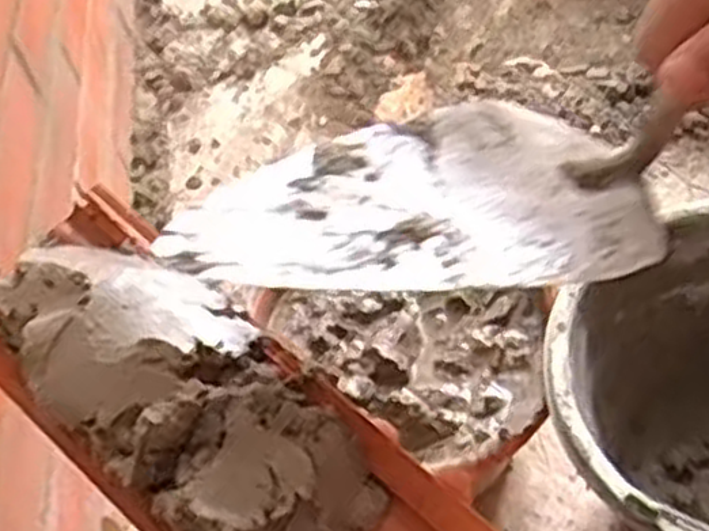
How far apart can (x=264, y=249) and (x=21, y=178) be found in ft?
1.821

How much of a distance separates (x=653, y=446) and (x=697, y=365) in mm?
76

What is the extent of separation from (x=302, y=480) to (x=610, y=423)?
543 mm

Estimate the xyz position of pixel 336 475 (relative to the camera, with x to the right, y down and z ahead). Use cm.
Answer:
(-0.4, 5.5, 26.3)

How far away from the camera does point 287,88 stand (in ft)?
3.634

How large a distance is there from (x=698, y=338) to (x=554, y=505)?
178mm

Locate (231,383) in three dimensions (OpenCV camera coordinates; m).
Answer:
(-0.032, 0.031, 0.271)

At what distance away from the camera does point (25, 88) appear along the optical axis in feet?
2.620

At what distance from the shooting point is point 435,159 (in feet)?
0.963

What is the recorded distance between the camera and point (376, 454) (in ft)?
0.889

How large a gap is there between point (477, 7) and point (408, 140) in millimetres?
899

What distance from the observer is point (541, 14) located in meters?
1.114

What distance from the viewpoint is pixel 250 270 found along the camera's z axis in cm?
24.5

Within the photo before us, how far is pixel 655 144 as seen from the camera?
302 mm

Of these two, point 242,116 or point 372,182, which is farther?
point 242,116

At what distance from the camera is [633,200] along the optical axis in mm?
295

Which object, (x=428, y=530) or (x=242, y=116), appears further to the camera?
(x=242, y=116)

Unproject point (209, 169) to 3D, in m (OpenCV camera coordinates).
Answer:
(-0.154, -0.107, 1.055)

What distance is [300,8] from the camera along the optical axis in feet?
3.927

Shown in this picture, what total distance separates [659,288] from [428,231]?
50.9 centimetres
